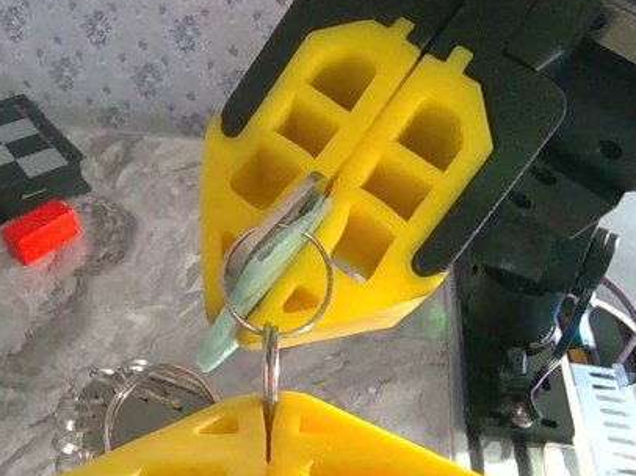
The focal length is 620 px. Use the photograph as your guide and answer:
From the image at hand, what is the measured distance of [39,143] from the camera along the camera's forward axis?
616 mm

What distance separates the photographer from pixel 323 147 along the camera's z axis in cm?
11.7

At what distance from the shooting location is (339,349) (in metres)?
0.483

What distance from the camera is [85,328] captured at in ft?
1.578

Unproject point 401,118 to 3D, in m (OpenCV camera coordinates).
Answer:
(0.015, -0.021, 0.111)

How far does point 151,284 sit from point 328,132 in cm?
43.9

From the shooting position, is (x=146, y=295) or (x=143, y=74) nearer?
(x=146, y=295)

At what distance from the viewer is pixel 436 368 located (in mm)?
475

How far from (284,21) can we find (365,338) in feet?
1.312

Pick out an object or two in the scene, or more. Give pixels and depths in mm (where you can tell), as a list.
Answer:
- thin wire keyring (270,360)
- pale greenish key (252,284): 105 mm

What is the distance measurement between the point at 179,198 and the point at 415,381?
302 mm

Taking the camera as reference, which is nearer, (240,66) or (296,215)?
(296,215)

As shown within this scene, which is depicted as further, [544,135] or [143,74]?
[143,74]

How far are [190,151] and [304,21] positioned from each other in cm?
60.0

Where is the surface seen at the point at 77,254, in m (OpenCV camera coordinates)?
(-0.221, 0.015, 0.548)

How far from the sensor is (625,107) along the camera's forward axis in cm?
13.3

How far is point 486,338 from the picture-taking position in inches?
18.93

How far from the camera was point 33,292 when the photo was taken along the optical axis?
508 mm
